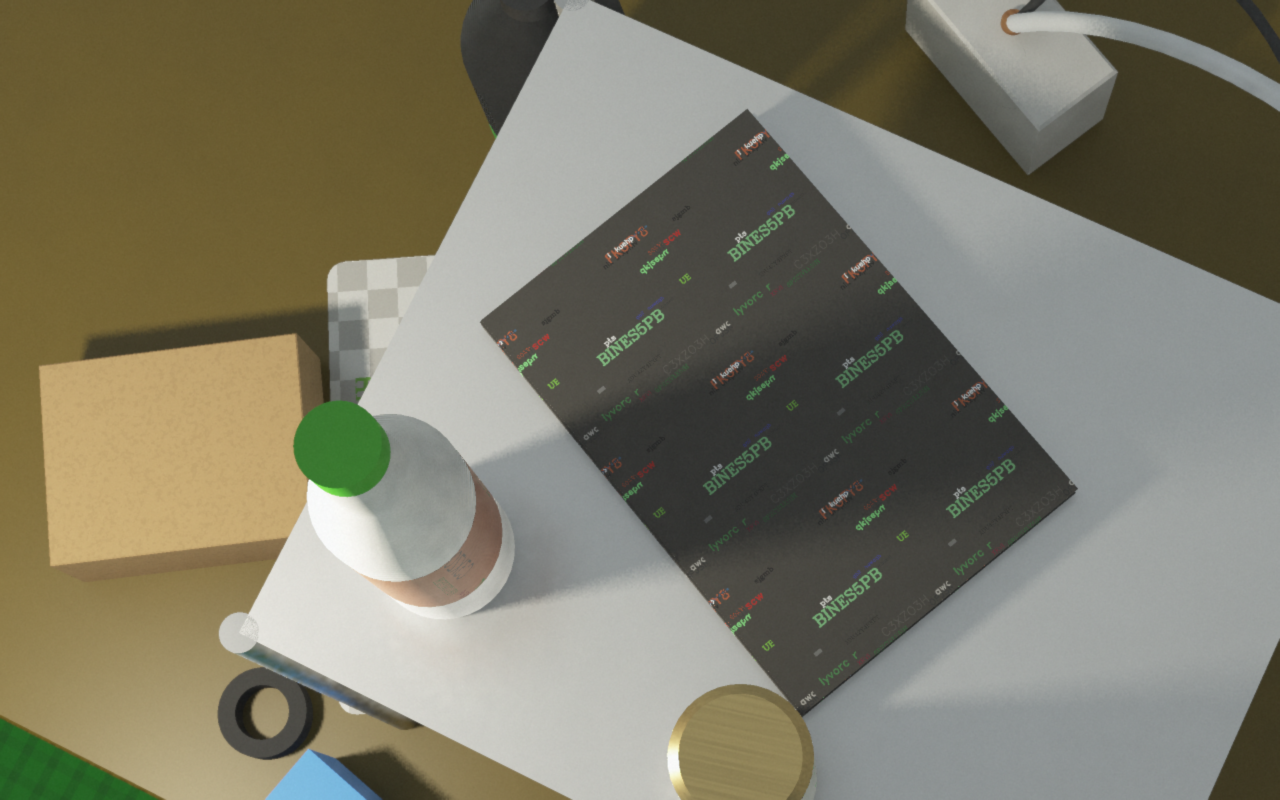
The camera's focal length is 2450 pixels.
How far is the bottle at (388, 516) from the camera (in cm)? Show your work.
True size ≈ 5.7 cm
Edge pixels: (344, 561), (455, 450)
Apparent size = √((455 − 344)² + (561 − 450)²) = 157 px
Depth = focal length × true size ÷ apparent size = 2450 × 5.7 ÷ 157 = 88.9 cm
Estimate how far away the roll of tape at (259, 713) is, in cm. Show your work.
True size ≈ 5.6 cm
Edge pixels: (222, 696), (307, 735)
Apparent size = √((307 − 222)² + (735 − 696)²) = 94 px
Depth = focal length × true size ÷ apparent size = 2450 × 5.6 ÷ 94 = 146.0 cm
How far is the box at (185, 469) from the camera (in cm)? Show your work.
True size ≈ 13.0 cm
Edge pixels: (171, 349), (197, 568)
Apparent size = √((197 − 171)² + (568 − 349)²) = 221 px
Depth = focal length × true size ÷ apparent size = 2450 × 13.0 ÷ 221 = 144.1 cm
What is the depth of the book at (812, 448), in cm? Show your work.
True size ≈ 21.7 cm
Edge pixels: (618, 211), (940, 603)
Apparent size = √((940 − 618)² + (603 − 211)²) = 507 px
Depth = focal length × true size ÷ apparent size = 2450 × 21.7 ÷ 507 = 104.9 cm
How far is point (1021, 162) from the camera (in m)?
1.476
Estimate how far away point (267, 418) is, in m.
1.418
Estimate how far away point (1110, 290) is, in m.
1.046
